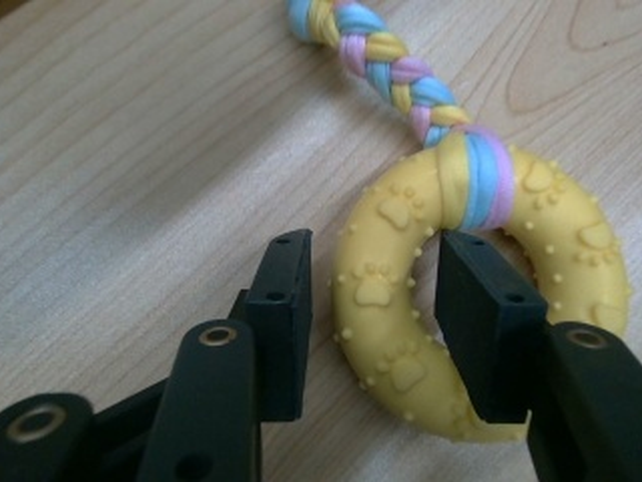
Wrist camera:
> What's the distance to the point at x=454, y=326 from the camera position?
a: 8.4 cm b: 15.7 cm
a
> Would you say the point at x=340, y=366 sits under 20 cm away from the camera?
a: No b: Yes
b
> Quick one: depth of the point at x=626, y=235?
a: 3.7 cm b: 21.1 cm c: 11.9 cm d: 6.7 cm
c
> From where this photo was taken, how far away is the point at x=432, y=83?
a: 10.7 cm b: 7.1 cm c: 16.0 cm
a
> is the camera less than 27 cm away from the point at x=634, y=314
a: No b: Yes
b
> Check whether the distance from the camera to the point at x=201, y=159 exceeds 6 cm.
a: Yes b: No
a
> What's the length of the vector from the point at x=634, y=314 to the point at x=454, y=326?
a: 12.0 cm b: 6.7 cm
b
